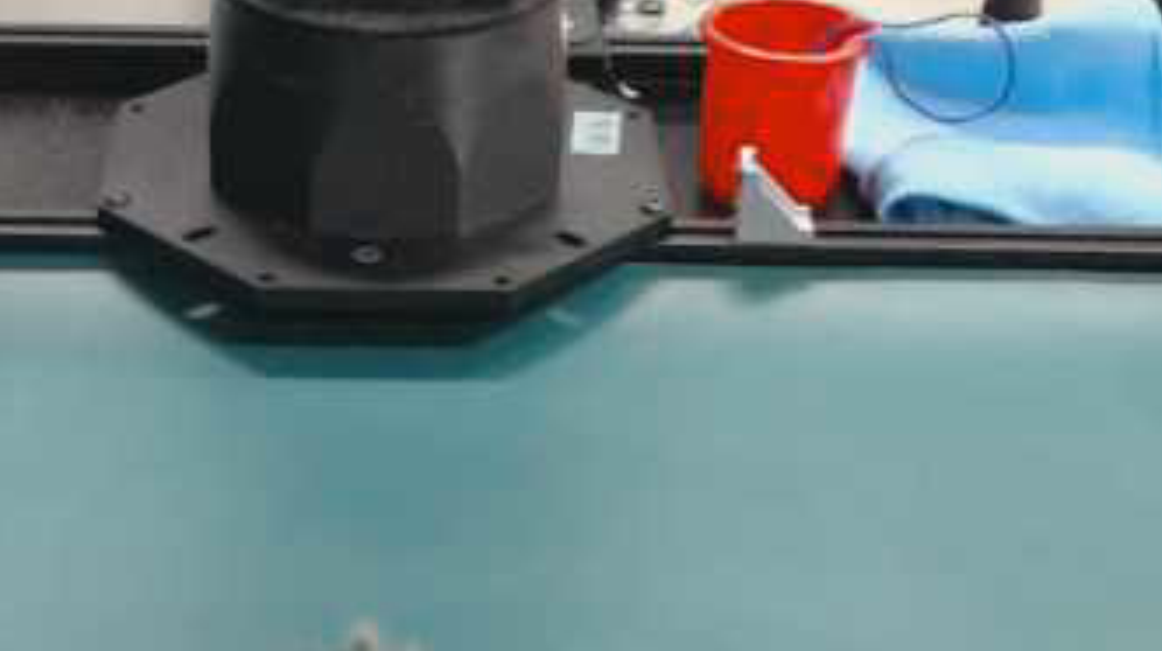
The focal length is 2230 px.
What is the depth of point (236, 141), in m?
0.784
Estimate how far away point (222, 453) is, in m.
0.725
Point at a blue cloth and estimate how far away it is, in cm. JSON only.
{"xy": [1027, 113], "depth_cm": 91.7}
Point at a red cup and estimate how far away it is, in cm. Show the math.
Position in the image: (782, 96)
Opposite edges: (701, 97), (844, 104)
Span in pixels = √((844 - 701)² + (104 - 97)²) = 143 px
True span ≈ 5.5 cm
Distance from the camera = focal length × true span / span in pixels = 2230 × 5.5 / 143 = 85.8 cm
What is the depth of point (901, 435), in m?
0.740
